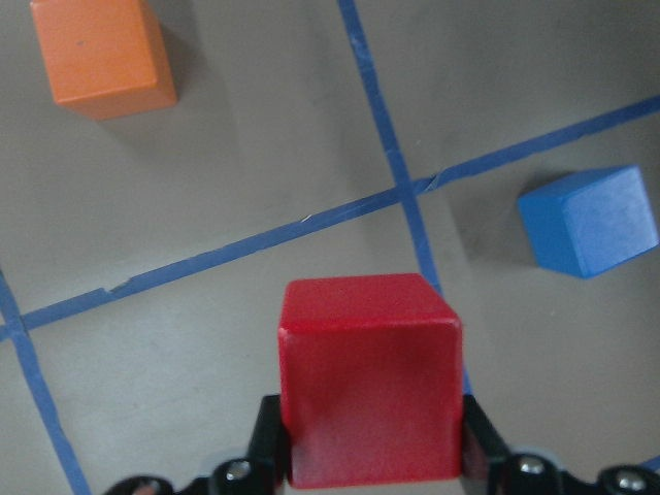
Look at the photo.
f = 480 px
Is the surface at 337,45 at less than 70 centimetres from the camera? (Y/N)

Y.

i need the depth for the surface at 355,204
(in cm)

I'd estimate 29.6 centimetres.

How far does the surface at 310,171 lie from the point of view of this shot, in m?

Maybe 0.291 metres.

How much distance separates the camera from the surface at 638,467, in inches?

Looks like 4.1 inches.

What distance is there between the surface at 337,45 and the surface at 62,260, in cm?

20.6 centimetres

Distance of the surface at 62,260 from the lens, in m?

It's roughly 0.280 metres from the lens.

